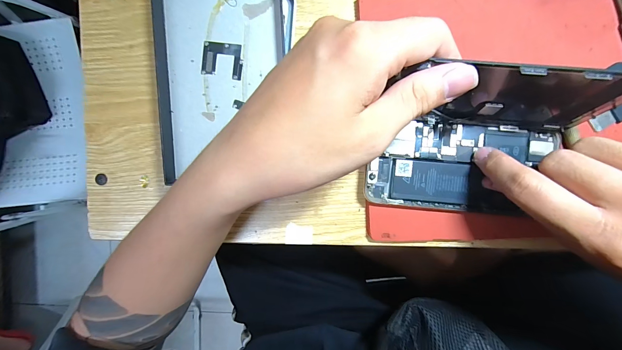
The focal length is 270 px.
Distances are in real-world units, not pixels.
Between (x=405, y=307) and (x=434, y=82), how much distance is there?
0.25 m

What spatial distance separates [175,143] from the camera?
0.22m

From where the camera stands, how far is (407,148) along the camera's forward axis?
20.9 centimetres

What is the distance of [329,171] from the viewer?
132 mm

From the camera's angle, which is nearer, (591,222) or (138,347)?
(591,222)

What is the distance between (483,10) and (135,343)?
379 millimetres

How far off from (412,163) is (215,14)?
0.19m

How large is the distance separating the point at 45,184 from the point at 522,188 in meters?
0.88

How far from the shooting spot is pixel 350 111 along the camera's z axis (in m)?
0.12

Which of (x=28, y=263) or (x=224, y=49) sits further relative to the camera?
(x=28, y=263)

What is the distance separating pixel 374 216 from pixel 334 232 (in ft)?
0.12

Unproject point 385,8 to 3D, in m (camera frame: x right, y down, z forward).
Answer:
(0.058, -0.131, 0.212)

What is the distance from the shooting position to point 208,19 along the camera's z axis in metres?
0.21

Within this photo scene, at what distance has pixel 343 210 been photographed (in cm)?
23.0

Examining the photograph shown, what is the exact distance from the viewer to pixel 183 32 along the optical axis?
0.704 feet

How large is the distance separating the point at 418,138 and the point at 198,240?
6.75 inches

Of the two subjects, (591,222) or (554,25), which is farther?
(554,25)

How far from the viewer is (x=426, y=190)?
20.9cm

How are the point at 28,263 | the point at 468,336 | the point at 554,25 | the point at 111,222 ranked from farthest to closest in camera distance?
the point at 28,263
the point at 468,336
the point at 111,222
the point at 554,25

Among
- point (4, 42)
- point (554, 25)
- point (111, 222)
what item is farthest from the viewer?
point (4, 42)

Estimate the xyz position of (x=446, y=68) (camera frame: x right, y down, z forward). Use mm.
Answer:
(68, -54, 136)

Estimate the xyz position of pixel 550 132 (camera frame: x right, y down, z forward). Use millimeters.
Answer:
(182, -32, 205)

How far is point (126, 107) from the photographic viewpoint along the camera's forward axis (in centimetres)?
23.1
